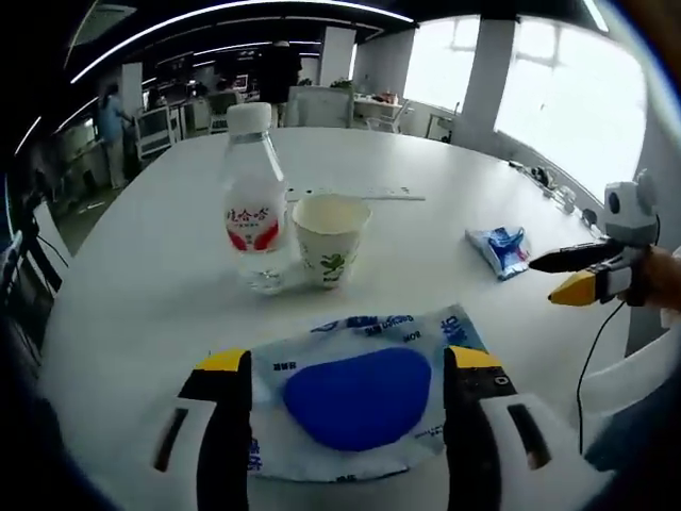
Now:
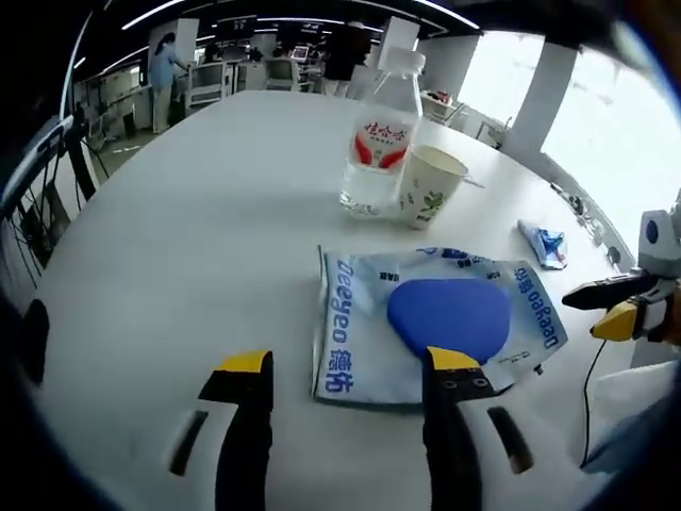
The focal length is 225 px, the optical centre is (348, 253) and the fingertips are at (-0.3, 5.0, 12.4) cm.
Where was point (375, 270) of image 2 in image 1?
[268, 363]
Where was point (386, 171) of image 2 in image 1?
[267, 251]
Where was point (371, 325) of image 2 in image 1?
[273, 415]
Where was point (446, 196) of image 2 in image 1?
[345, 254]
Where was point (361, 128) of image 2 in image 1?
[225, 217]
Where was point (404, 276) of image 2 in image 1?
[302, 361]
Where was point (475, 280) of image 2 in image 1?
[387, 350]
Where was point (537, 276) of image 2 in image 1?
[471, 323]
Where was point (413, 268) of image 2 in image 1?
[312, 350]
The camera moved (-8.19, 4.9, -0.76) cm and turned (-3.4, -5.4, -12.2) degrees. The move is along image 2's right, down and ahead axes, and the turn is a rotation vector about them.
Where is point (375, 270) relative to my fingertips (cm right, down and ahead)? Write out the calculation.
Same point in image 1: (268, 363)
Lens distortion: too large to triangulate
Depth ≈ 16.7 cm
Right of the camera = (x - centre x) * depth / focal length = (375 - 348) * 16.7 / 225 = 2.0 cm
Down from the camera = (y - centre y) * depth / focal length = (270 - 253) * 16.7 / 225 = 1.3 cm
From the fingertips = (right, down, depth) - fingertips = (2.0, 1.3, 16.7) - (-0.3, 5.0, 12.4) = (2.3, -3.7, 4.3) cm
Between the fingers? no
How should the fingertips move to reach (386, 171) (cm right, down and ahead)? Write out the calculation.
Same point in image 1: (267, 251)
Lens distortion: small
With the camera's turn undone = (267, 251) rotated by (3.4, 5.4, 12.2) degrees = (293, 223)
Shift in x = 293 - 386 = -93 px
Pixels from centre = 293 - 348 = -55 px
Depth = (focal length * move right - pixels from centre * move ahead) / shift = (225 * (-8.19) - (-55) * (-0.76)) / (-93) = (-1842.75 - 41.8) / (-93) = -1884.55 / (-93) = 20.3 cm
Right of the camera ≈ 3.7 cm
Down from the camera ≈ -7.7 cm
From the fingertips = (right, down, depth) - fingertips = (3.7, -7.7, 20.3) - (-0.3, 5.0, 12.4) = (4.0, -12.7, 7.9) cm
Between the fingers? no
